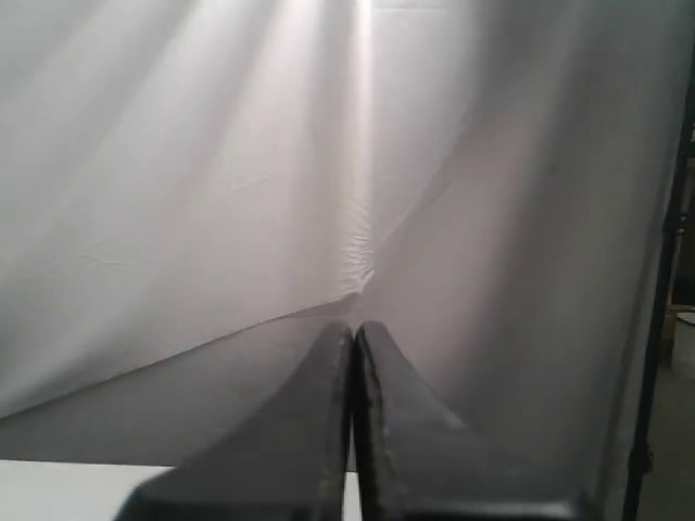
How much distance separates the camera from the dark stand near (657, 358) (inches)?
39.7 in

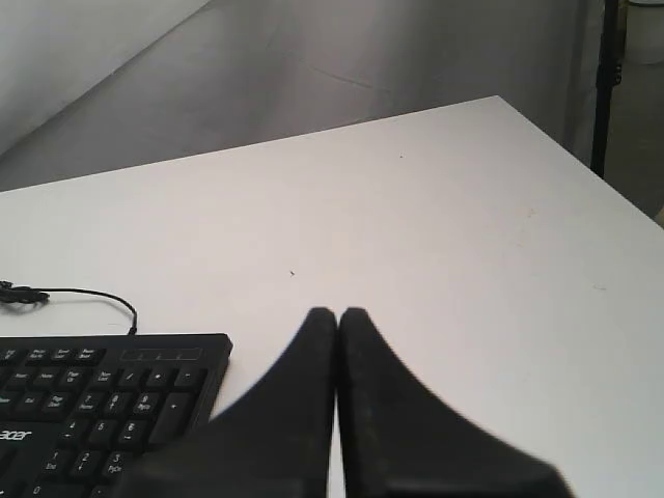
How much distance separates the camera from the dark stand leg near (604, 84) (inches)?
34.5 in

